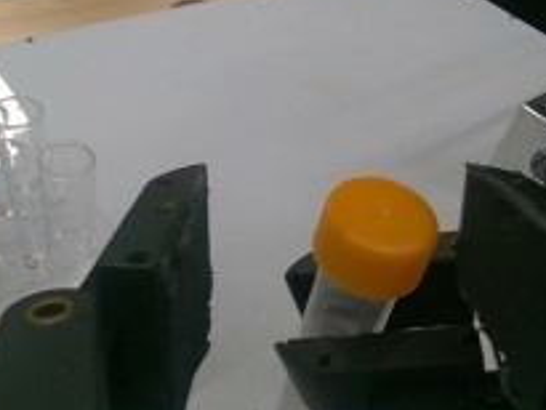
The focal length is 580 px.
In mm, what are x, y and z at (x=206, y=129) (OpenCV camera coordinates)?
(-39, -45, 344)

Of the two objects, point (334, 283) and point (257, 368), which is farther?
point (257, 368)

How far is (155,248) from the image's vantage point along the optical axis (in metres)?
0.079

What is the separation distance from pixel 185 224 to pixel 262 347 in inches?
6.64

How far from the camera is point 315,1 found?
1.594 feet

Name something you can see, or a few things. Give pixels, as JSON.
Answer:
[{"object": "clear tube", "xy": [339, 323]}]

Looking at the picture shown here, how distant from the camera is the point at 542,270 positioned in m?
0.072

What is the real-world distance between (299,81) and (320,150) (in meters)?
0.072

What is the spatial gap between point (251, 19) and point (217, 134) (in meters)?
0.146

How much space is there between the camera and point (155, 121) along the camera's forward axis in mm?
341

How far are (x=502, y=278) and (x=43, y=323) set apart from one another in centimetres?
6.3

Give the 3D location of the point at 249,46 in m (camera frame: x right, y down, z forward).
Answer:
(-0.017, -0.115, 0.418)

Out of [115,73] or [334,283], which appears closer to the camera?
[334,283]

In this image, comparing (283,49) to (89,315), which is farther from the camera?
(283,49)

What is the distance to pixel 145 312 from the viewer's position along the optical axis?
3.04 inches

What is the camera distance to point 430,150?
0.365 meters

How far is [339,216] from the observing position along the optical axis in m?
0.093

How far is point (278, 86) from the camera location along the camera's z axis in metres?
0.388
